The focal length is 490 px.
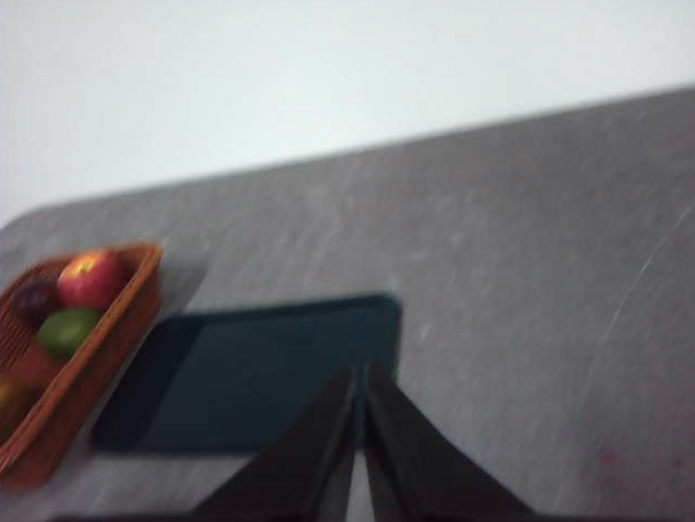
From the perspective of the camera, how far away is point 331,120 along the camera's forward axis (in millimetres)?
741

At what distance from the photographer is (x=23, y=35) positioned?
74.8 centimetres

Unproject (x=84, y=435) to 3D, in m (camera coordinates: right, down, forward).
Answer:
(-0.233, 0.154, 0.446)

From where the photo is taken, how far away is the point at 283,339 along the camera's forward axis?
466 millimetres

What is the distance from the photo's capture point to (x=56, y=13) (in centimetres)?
71.9

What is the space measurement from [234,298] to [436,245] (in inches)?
8.87

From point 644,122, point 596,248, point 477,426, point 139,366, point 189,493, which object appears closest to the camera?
point 477,426

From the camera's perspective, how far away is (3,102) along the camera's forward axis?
32.49 inches

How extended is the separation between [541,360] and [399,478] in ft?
1.08

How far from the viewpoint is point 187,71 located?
0.73m

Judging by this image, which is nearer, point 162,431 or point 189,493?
point 189,493

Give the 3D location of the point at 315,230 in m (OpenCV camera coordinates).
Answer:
(-0.040, -0.037, 0.609)

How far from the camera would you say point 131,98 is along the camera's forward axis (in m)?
0.78

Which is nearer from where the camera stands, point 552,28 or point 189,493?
point 189,493

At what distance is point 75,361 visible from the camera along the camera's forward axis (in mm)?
432

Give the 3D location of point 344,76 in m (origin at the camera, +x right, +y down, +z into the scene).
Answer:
(-0.004, -0.259, 0.697)

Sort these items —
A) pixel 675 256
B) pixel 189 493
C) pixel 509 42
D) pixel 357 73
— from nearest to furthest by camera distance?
pixel 189 493
pixel 675 256
pixel 509 42
pixel 357 73

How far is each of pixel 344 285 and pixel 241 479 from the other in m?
0.43

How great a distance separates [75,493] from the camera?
398 mm

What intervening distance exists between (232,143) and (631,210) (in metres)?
0.58

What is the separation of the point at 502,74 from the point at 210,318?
1.589 feet

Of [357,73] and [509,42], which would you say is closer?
[509,42]

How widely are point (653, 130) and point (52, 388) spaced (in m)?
0.67
